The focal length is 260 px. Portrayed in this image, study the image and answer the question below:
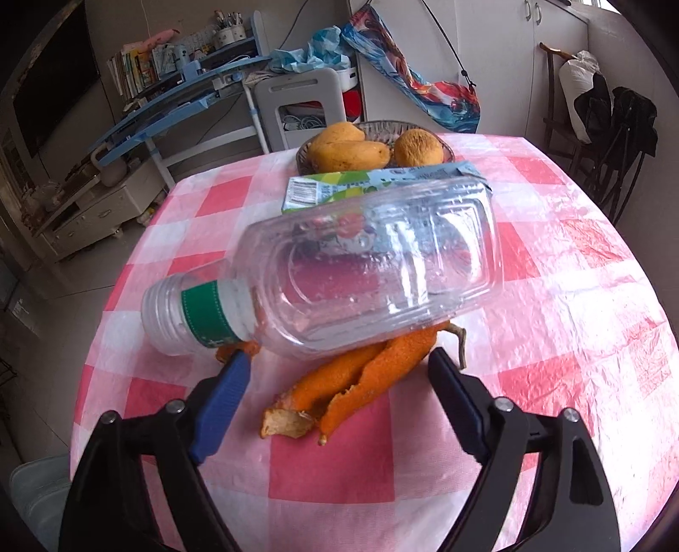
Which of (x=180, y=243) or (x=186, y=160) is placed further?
(x=186, y=160)

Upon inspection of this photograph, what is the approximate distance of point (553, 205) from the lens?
0.566 ft

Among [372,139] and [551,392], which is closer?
[551,392]

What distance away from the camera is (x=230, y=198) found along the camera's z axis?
24.1 cm

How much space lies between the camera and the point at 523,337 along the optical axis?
11.5cm

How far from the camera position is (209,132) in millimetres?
1091

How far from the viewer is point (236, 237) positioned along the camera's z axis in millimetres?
201

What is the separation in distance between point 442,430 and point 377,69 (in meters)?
1.08

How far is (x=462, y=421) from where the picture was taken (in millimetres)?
72

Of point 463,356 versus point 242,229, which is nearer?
point 463,356

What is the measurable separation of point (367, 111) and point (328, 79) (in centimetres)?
23.4

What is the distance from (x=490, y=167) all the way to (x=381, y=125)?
0.405ft

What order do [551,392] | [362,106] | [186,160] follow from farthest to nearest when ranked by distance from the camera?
[186,160]
[362,106]
[551,392]

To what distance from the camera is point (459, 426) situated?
0.07 meters

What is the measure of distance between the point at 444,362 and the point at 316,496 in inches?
3.22

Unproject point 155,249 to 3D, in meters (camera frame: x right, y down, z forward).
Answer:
(-0.185, -0.036, 0.214)

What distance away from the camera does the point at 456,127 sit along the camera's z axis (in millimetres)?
863

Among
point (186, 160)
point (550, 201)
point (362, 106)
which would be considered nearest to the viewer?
point (550, 201)

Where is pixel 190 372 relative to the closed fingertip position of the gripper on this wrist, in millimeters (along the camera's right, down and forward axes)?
(-90, 16, 3)

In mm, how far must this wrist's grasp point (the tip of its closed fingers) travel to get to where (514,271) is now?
122

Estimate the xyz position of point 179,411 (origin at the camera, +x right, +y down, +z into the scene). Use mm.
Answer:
(-49, 39, 62)

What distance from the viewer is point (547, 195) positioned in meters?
0.18

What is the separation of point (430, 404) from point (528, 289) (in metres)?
0.10

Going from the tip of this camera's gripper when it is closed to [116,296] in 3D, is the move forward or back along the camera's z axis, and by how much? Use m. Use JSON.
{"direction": "forward", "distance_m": 0.053}

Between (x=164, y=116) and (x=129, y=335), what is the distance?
0.87 metres

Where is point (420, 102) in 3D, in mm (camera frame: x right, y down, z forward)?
(317, -704, 797)

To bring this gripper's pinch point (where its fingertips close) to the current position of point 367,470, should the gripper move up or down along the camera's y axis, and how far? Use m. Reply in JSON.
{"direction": "down", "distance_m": 0.044}
